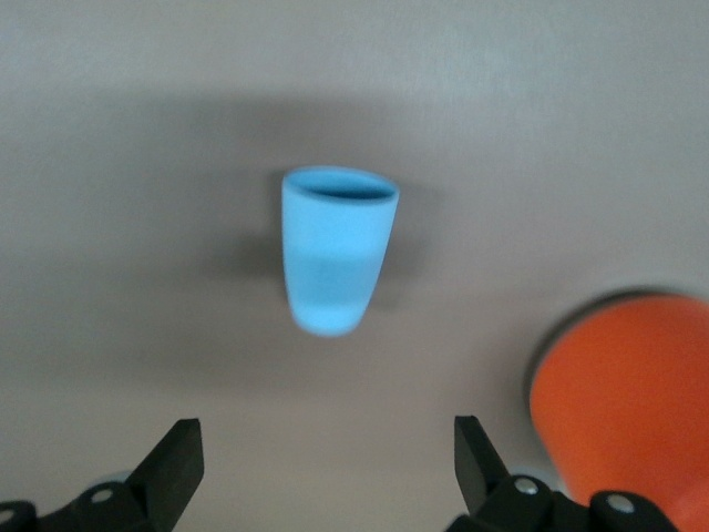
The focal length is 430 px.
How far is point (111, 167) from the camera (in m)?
0.323
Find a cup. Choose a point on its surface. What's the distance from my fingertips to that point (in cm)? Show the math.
Where the fingertips would meet: pixel (329, 423), depth ≈ 16.4 cm
Cup: pixel (332, 249), depth ≈ 26.9 cm
Ahead = object depth − fingertip depth = 26.9 − 16.4 = 10.5 cm
Right of the fingertips ≈ -0.4 cm
Down from the fingertips ≈ -7.1 cm
Distance = √(ahead² + right² + down²) = √(10.5² + (-0.4)² + (-7.1)²) = 12.7 cm
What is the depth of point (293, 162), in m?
0.317
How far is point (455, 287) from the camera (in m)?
0.349
